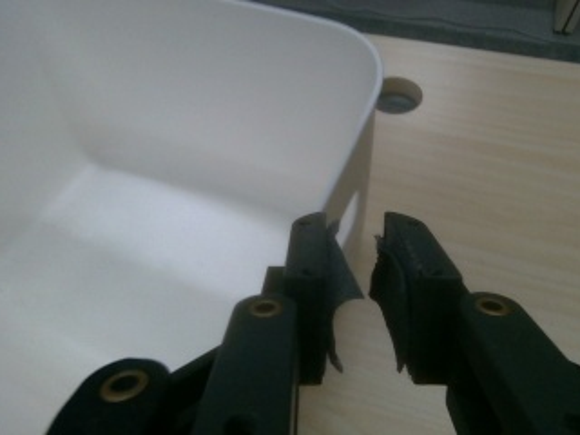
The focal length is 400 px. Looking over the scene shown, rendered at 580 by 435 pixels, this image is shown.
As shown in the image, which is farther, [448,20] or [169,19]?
[448,20]

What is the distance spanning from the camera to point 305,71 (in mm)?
206

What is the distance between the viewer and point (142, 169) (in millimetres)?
314

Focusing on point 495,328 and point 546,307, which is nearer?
point 495,328

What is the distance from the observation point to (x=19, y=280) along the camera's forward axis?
282 mm

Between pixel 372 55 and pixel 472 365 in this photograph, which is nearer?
pixel 472 365

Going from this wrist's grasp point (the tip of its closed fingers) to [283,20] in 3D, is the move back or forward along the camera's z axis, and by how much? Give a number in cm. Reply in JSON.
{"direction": "forward", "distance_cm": 7.7}

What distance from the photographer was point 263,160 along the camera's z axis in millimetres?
264

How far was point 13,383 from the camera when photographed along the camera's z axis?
243 millimetres

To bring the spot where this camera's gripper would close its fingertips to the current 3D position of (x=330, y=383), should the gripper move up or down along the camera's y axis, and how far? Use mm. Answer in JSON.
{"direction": "down", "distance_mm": 89}

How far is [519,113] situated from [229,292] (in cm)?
27.3

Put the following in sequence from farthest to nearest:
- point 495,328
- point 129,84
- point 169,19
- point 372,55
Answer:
point 129,84 > point 169,19 > point 372,55 > point 495,328

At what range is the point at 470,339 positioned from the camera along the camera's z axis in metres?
0.06

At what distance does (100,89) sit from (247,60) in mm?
129

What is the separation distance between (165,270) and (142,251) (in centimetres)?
2.6

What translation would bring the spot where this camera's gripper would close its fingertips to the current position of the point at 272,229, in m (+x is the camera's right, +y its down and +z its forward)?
(-0.029, 0.002, 0.167)

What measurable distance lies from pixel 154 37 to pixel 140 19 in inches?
0.45

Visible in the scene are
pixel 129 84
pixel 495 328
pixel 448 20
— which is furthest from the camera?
pixel 448 20

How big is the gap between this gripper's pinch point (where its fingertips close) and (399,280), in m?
0.03

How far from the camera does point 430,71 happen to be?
354mm

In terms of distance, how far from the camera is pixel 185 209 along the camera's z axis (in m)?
0.30

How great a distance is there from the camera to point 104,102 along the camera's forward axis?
0.29 metres

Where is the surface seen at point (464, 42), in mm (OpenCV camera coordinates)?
(610, -610, 1324)

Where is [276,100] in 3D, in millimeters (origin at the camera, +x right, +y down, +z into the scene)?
(-7, -68, 230)

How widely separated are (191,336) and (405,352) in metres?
0.19

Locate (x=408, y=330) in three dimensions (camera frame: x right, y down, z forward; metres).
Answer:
(0.023, 0.022, 0.074)

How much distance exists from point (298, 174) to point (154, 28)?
0.391 ft
